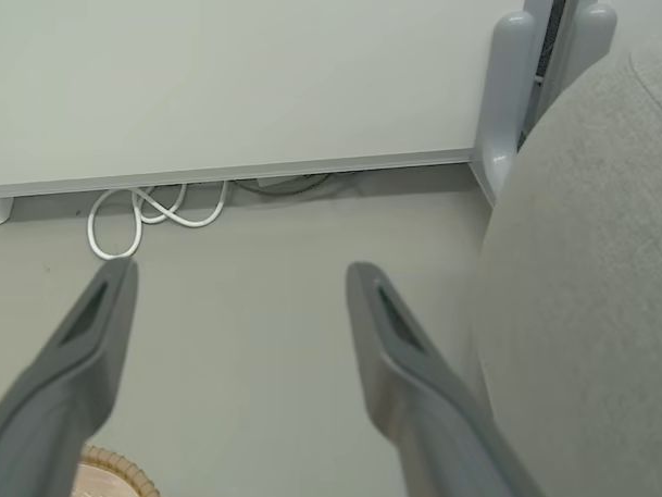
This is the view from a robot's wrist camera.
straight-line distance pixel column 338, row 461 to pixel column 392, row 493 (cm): 5.2
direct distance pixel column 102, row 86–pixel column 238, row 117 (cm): 16.0
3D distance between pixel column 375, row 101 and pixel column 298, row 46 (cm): 11.1
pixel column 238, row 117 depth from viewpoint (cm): 62.0
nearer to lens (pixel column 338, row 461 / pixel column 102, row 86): pixel column 338, row 461
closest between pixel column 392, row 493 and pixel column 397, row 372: pixel column 397, row 372
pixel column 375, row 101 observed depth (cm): 62.1
